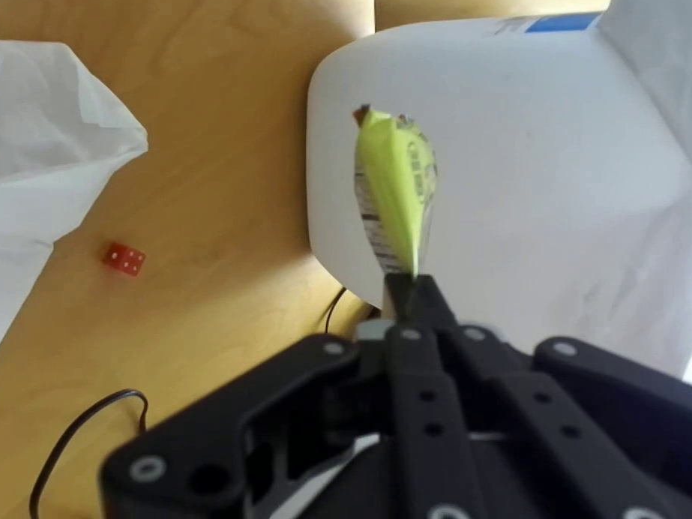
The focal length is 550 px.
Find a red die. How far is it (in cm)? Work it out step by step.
Location: (125, 259)
Opposite edges: (105, 251), (141, 267)
Size in the image = √((141 − 105)² + (267 − 251)²) = 39 px
Real size ≈ 2.2 cm
Depth = focal length × real size ÷ size in the image = 550 × 2.2 ÷ 39 = 31.0 cm
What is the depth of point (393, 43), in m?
0.382
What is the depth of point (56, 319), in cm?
30.3
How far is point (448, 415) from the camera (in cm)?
9.2
